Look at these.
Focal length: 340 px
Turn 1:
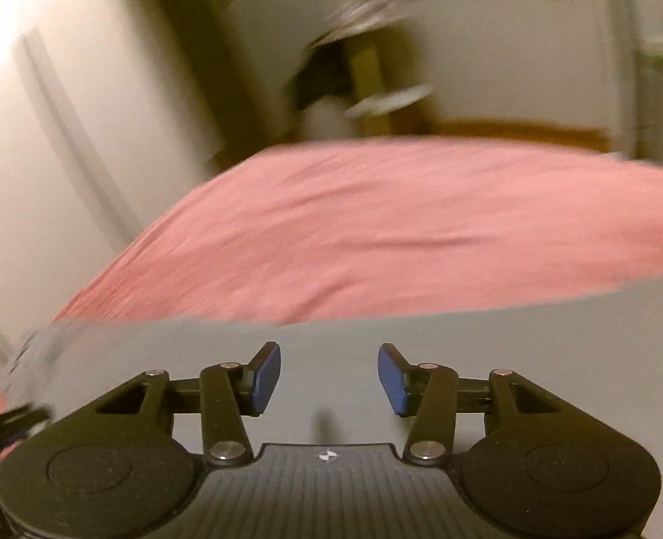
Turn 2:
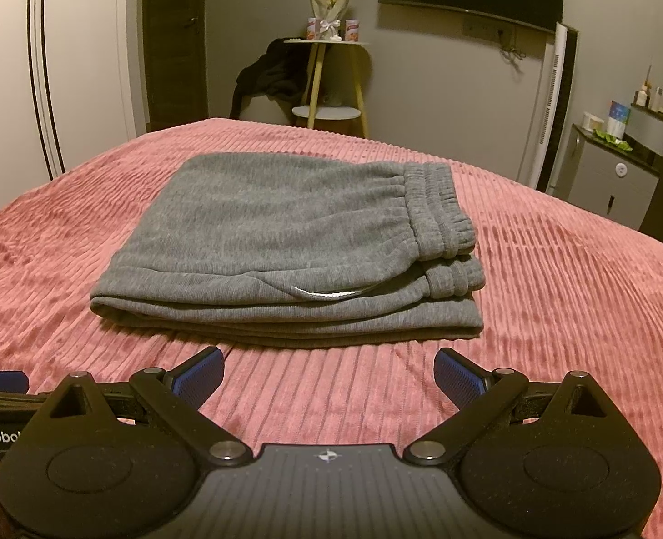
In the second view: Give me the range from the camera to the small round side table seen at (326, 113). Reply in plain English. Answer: Approximately 1735 mm.
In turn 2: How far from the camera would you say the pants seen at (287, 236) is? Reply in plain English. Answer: Roughly 288 mm.
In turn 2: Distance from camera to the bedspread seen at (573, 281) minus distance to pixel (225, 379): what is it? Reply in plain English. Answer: It's 88 mm deeper.
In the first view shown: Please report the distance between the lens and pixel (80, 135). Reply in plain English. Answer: The camera is 984 mm from pixel (80, 135).
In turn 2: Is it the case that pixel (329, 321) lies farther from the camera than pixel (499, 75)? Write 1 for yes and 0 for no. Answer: 0
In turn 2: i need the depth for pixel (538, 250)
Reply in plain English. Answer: It's roughly 363 mm from the lens.
